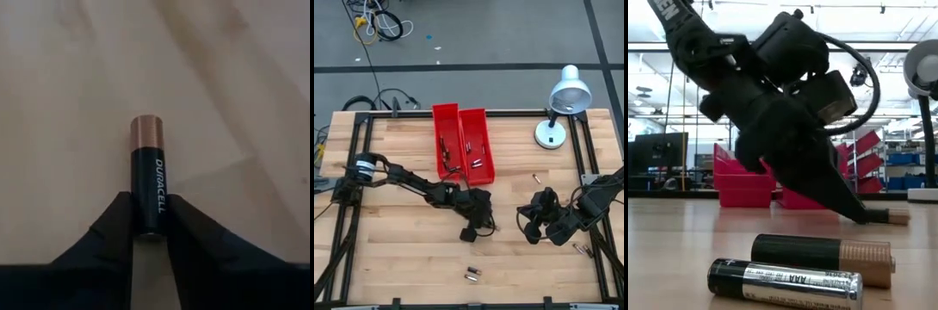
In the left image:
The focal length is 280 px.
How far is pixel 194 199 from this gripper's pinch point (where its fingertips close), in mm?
19

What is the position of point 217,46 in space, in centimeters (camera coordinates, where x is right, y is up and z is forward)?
(3.4, 6.0, 15.8)

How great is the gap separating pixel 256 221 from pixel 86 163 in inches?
2.81

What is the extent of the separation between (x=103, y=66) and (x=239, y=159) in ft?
0.26

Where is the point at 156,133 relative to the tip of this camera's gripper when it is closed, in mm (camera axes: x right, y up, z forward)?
(3, 29, 4)

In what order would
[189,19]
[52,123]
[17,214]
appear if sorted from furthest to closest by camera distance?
[189,19], [52,123], [17,214]

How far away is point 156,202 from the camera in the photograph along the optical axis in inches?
3.93

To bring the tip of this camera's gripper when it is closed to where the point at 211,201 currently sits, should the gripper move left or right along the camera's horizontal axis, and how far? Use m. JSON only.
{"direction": "right", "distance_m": 0.025}

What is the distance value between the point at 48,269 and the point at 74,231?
0.07 metres

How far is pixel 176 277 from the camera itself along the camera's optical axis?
0.291 feet

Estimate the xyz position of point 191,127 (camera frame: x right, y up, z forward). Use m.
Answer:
(0.016, 0.012, 0.130)

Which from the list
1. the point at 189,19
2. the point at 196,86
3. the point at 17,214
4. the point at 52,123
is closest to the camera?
the point at 17,214

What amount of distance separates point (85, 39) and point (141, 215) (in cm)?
10.0

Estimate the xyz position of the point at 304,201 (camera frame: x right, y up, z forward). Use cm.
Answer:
(6.1, -1.9, 12.2)

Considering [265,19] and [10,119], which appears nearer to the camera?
[10,119]

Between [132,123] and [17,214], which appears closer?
[17,214]

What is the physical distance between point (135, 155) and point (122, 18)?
0.09 m

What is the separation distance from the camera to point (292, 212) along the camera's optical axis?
4.68 inches

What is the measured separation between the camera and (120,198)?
0.10 m

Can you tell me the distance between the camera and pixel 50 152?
112mm

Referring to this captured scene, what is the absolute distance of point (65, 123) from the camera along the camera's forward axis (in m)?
0.12

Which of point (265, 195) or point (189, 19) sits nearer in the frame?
point (265, 195)

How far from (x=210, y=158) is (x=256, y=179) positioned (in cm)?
2.1

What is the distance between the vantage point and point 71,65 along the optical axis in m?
0.14

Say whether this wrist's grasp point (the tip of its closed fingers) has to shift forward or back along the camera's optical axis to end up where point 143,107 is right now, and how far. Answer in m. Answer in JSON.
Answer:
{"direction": "forward", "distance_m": 0.021}

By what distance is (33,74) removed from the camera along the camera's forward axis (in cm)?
12.9

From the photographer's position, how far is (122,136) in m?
0.12
